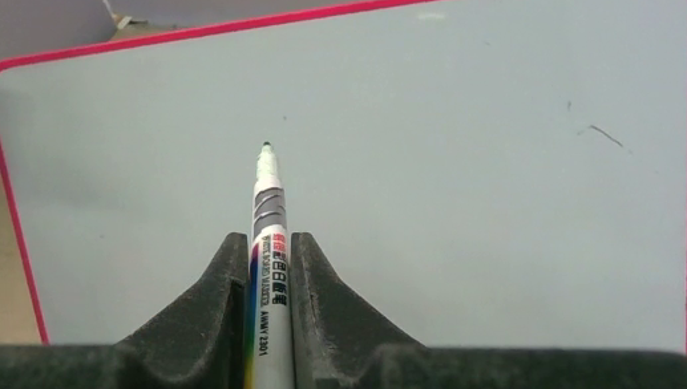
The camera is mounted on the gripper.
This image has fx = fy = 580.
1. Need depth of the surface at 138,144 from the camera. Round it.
The camera is 35 cm from the surface at 138,144.
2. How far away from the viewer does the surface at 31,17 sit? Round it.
74 cm, roughly.
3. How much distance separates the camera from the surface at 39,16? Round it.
Around 75 cm.
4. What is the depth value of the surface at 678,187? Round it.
I'd estimate 32 cm.
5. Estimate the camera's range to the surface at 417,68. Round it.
Looks like 32 cm.
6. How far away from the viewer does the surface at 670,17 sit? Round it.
Depth: 30 cm.
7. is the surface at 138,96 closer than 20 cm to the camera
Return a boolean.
False
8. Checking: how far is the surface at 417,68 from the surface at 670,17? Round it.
Estimated: 12 cm.
